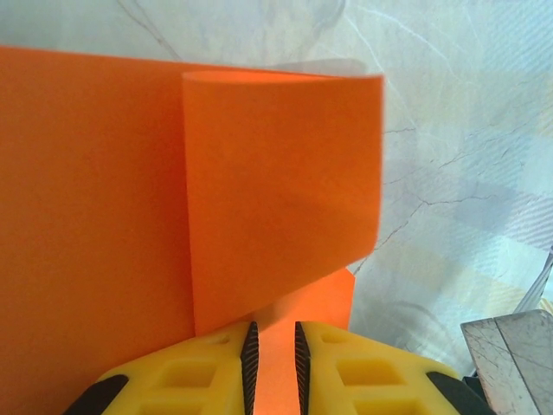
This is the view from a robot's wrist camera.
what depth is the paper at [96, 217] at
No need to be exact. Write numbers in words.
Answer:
six centimetres
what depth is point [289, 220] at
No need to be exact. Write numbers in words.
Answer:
nine centimetres
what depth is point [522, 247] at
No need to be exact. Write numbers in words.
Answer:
thirty-two centimetres
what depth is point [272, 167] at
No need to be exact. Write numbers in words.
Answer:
eight centimetres
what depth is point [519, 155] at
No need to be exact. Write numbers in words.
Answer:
twenty-two centimetres
